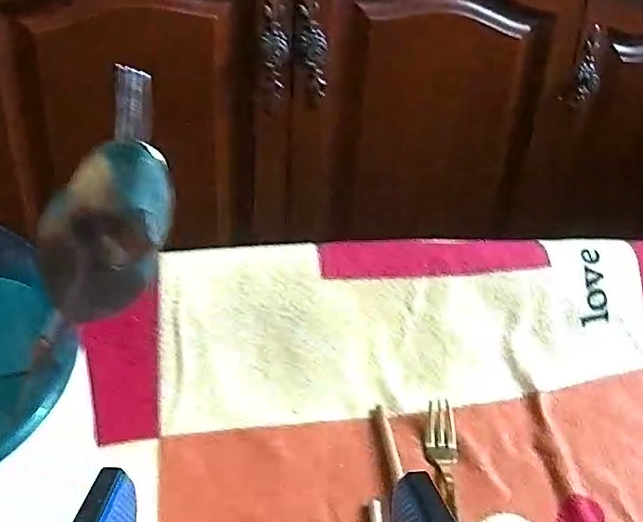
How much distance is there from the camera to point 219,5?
61.3cm

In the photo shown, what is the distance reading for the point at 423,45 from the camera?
692 millimetres

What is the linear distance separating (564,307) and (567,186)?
1.853ft

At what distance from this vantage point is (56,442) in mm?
167

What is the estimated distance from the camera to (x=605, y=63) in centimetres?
74.6

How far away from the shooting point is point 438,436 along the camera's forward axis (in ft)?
1.001

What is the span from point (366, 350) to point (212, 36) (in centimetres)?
46.4

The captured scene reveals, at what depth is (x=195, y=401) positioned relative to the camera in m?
0.300

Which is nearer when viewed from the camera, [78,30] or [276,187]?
[78,30]

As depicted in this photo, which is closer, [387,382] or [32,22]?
[387,382]

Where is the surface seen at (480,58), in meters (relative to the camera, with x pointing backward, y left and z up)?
(-0.717, -0.215, 0.275)

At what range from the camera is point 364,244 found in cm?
36.0

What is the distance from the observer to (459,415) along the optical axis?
320 mm

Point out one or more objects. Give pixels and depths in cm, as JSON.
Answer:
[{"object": "fork", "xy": [442, 434], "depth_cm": 30.6}, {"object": "spoon", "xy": [108, 239], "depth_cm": 14.3}]

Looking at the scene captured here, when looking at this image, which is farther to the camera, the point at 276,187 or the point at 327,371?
the point at 276,187

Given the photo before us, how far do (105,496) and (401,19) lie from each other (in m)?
0.684

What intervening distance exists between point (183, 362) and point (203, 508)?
84 mm

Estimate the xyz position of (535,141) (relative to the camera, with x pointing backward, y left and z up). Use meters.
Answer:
(-0.804, -0.320, 0.186)
